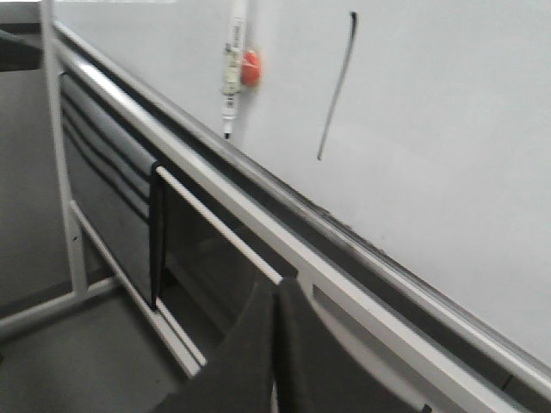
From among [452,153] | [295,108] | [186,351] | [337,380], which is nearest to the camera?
[337,380]

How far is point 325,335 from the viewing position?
83mm

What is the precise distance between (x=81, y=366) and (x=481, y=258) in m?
1.191

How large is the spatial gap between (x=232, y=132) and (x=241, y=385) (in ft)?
1.224

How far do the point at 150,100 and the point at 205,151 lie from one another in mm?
125

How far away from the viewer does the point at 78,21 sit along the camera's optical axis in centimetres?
68.6

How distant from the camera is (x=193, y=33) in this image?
435 mm

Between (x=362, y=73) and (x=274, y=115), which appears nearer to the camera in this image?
(x=362, y=73)

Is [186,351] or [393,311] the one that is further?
[186,351]

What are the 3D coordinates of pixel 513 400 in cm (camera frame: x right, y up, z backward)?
(15.3, -13.3, -27.7)

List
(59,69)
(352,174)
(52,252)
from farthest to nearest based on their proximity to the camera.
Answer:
(52,252) > (59,69) > (352,174)

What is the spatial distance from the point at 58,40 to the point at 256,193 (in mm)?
613

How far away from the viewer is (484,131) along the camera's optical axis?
236 mm

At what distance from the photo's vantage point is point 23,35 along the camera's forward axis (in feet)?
2.665

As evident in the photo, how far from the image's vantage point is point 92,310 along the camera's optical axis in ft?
4.302

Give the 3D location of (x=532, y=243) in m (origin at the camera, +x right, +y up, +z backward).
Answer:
(0.138, -0.025, -0.232)

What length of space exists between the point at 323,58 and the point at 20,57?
292 millimetres

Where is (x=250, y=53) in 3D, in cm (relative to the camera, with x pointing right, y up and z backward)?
(-2.5, 12.5, -36.7)

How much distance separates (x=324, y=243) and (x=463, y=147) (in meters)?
0.153

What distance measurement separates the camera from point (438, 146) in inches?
10.16

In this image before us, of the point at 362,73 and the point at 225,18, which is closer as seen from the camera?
the point at 362,73

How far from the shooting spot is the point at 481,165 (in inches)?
9.51

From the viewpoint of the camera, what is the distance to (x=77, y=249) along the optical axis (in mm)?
1166
